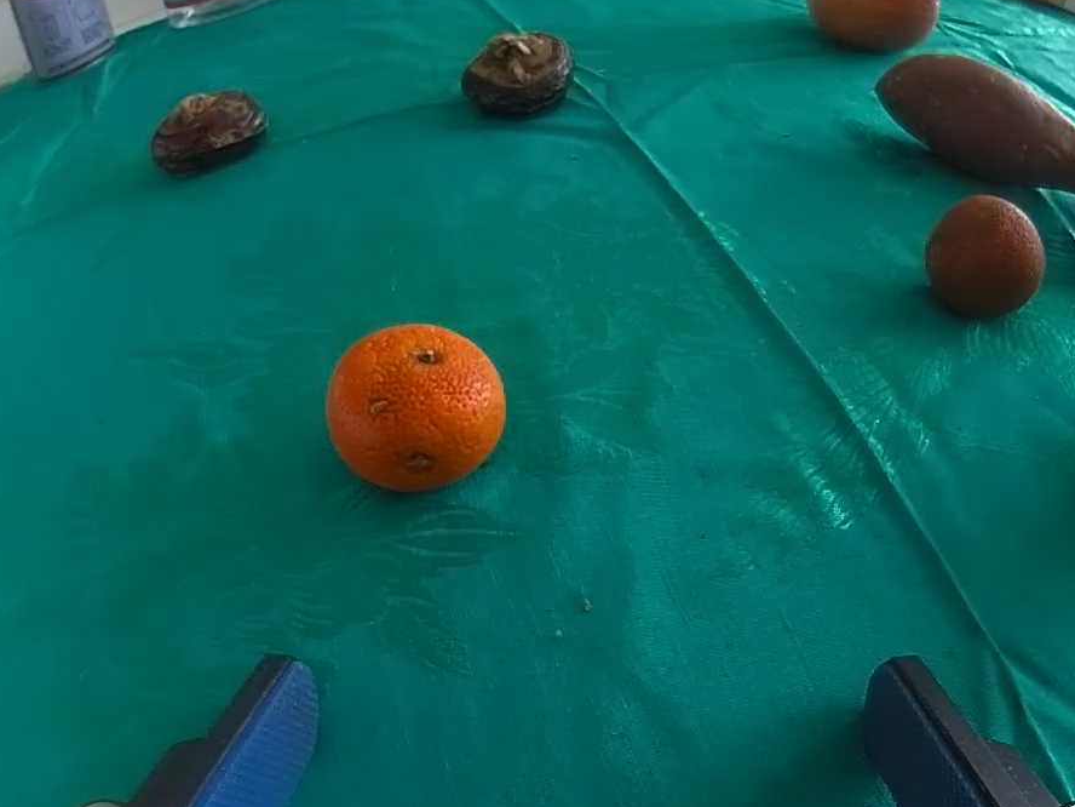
object width the small orange @ <414, 405> (cm):
3.3
depth reading for the small orange @ <414, 405> (cm):
12.8
the brown sweet potato @ <966, 109> to the small orange @ <414, 405> straight line (cm):
20.6
